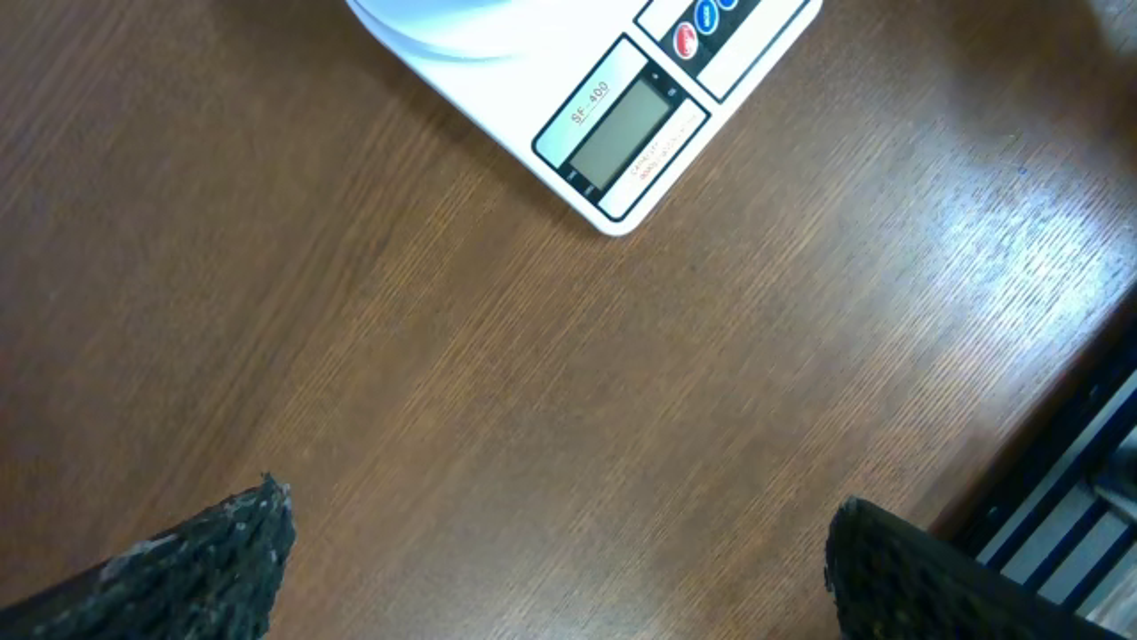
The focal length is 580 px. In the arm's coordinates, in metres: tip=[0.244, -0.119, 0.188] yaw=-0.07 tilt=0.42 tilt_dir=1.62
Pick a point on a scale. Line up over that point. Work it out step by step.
Scale: at (601, 82)
Where the gripper would land: (588, 371)
Error right in the picture ≈ 0.005 m
Error up in the picture ≈ 0.137 m
Picture right, in the arm's axes = (cos(yaw), sin(yaw)) = (cos(-0.07), sin(-0.07)) = (0.998, -0.070)
Picture up, in the arm's axes = (-sin(yaw), cos(yaw)) = (0.070, 0.998)
Move = error right × picture right + error up × picture up = 0.005 × (0.998, -0.070) + 0.137 × (0.070, 0.998) = (0.015, 0.136) m
New position = tip + move = (0.244, -0.119) + (0.015, 0.136) = (0.259, 0.017) m
Length of the move = √(0.015² + 0.136²) = 0.137 m
Lined up before moving (within 0.02 m)? 0.137 ≥ 0.02, so no
